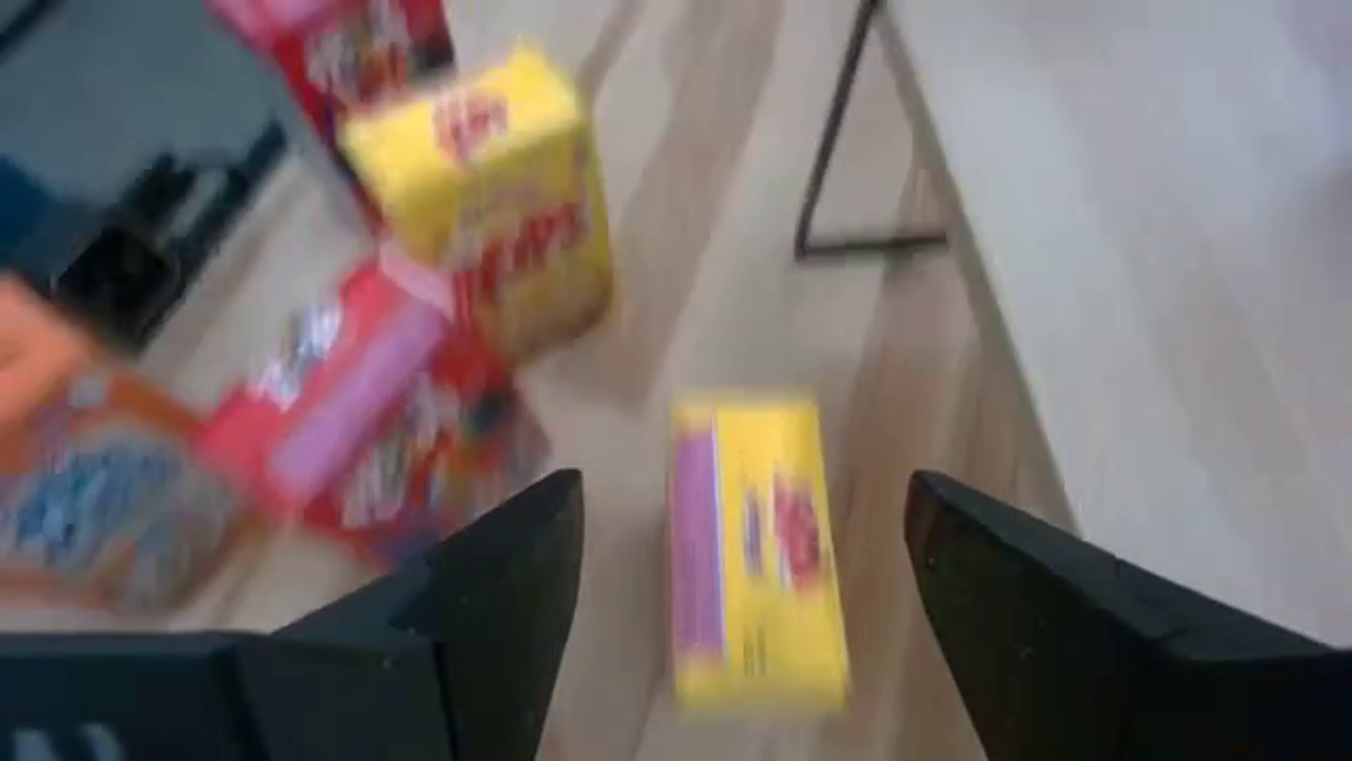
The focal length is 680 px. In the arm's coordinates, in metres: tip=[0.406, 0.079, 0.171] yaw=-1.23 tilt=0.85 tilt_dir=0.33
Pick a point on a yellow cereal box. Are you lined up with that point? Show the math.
Yellow cereal box: pixel (763, 552)
Where the gripper would land if lowered vertically: (723, 581)
Error right in the image ≈ 0.010 m
Error up in the image ≈ 0.007 m
Image right, in the arm's axes = (cos(yaw), sin(yaw)) = (cos(-1.23), sin(-1.23)) = (0.334, -0.942)
Image up, in the arm's axes = (-sin(yaw), cos(yaw)) = (0.942, 0.334)
Move = error right · image right + error up · image up = 0.010 · (0.334, -0.942) + 0.007 · (0.942, 0.334) = (0.010, -0.007) m
New position = tip + move = (0.406, 0.079) + (0.010, -0.007) = (0.416, 0.072) m
Length of the move = √(0.010² + (-0.007)²) = 0.012 m
Lined up (within 0.02 m)? 0.012 < 0.02, so yes
